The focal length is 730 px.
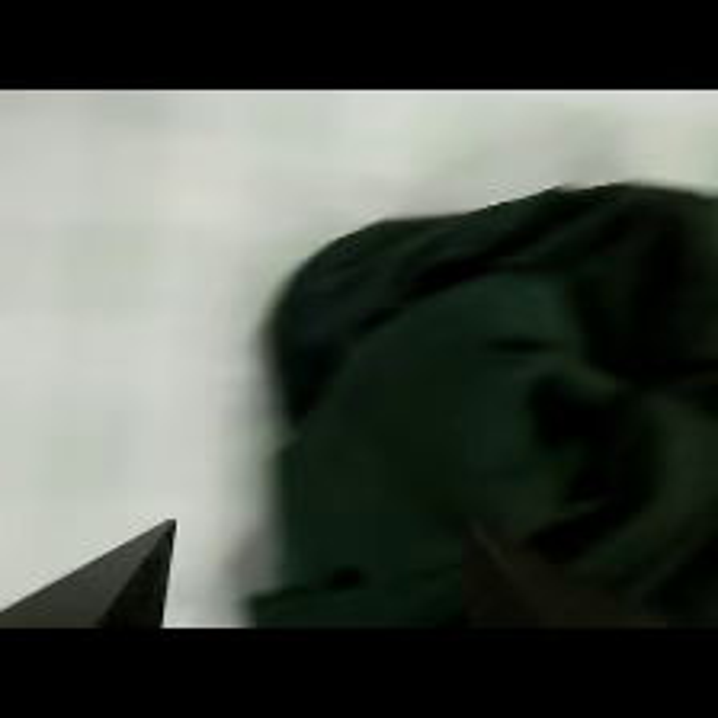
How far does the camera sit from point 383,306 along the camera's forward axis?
0.33 metres

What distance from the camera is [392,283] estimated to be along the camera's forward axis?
0.34 metres

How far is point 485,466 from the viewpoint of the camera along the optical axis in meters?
0.30

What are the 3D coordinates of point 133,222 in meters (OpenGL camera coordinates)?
(-0.085, 0.084, -0.349)

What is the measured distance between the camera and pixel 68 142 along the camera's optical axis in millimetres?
342

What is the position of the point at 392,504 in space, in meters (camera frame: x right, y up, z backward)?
(0.034, -0.044, -0.307)

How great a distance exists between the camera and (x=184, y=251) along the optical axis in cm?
35.4

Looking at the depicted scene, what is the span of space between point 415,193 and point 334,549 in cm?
19.1

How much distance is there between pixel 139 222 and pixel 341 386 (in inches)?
4.96

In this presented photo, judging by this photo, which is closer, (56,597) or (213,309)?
(56,597)

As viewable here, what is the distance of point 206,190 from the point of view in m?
0.36

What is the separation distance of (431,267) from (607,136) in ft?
0.53

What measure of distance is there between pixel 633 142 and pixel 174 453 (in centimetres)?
30.8

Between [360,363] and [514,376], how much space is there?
0.07 m

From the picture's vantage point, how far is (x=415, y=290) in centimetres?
33.4

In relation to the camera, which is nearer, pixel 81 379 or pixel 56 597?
pixel 56 597

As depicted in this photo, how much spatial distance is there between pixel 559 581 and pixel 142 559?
0.297ft

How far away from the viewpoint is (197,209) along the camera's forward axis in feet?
1.17

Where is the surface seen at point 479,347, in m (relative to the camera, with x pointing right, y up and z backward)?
(0.072, 0.022, -0.315)

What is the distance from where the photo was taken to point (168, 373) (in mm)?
347
